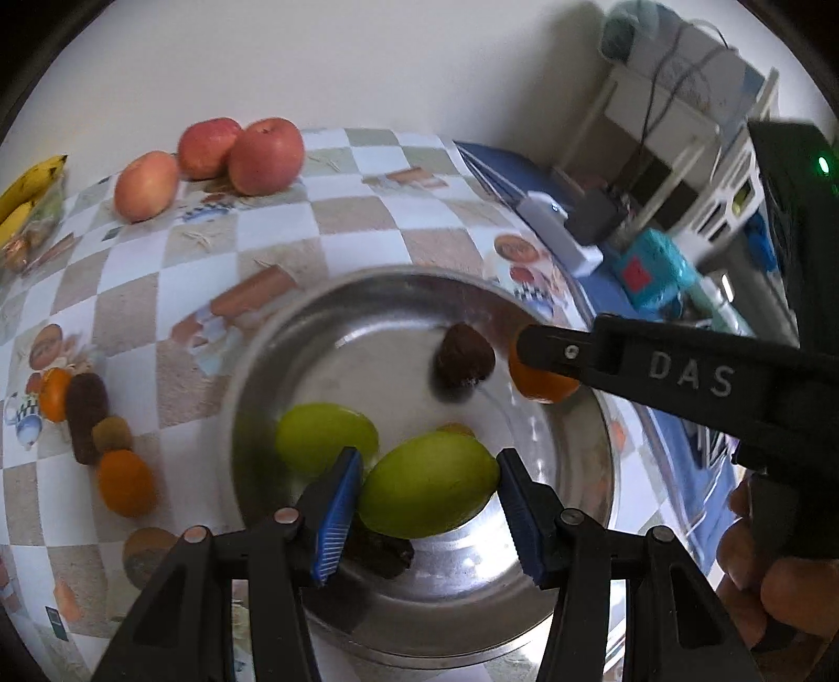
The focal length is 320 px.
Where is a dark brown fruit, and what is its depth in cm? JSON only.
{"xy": [464, 360], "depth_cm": 19.0}
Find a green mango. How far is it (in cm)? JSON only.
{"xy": [428, 486], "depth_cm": 10.1}
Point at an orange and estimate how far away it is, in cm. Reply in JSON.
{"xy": [540, 381], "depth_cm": 13.7}
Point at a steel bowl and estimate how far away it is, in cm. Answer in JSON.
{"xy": [262, 357], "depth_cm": 15.0}
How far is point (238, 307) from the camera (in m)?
0.18
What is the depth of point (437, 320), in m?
0.22
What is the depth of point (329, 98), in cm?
29.6
